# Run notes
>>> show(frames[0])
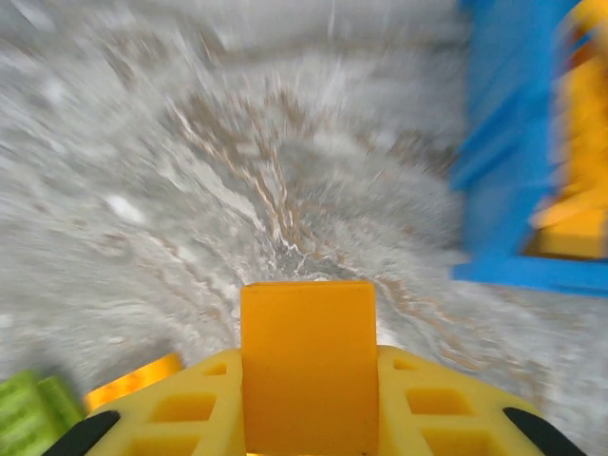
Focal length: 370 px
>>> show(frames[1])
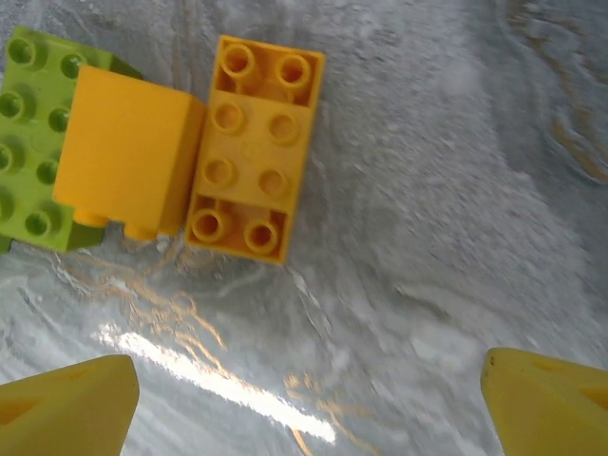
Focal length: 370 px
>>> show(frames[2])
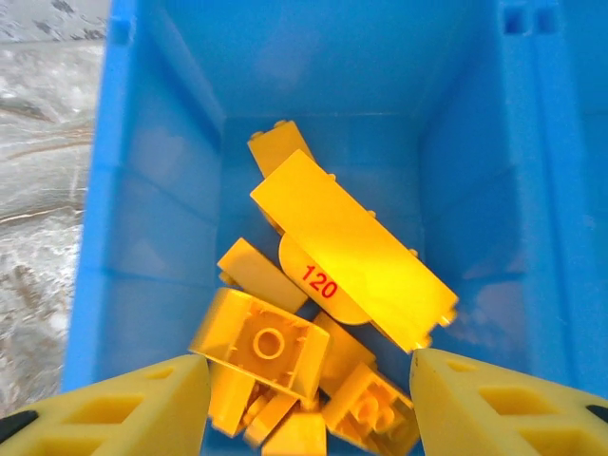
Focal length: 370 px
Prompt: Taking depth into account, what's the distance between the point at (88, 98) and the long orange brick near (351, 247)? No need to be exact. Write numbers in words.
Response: twenty-two centimetres

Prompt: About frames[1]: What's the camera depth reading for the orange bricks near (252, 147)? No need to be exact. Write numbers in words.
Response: eleven centimetres

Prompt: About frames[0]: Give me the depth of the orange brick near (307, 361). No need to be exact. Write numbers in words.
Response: eight centimetres

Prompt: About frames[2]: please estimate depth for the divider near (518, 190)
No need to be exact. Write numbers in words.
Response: twelve centimetres

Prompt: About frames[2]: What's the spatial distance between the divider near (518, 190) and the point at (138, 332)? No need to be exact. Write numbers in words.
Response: fourteen centimetres

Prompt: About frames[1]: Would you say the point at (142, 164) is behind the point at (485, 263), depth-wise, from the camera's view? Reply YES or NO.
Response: NO

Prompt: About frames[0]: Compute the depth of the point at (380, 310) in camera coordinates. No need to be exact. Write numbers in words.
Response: twenty-four centimetres

